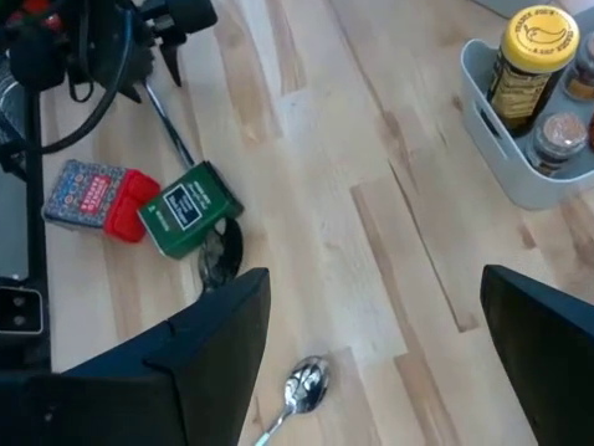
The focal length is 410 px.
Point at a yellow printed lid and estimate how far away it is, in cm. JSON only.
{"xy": [541, 36], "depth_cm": 27.6}
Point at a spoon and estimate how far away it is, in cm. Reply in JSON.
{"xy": [308, 378], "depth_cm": 31.6}
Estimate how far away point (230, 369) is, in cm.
7.8
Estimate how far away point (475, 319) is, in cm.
32.7
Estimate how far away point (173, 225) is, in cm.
36.8
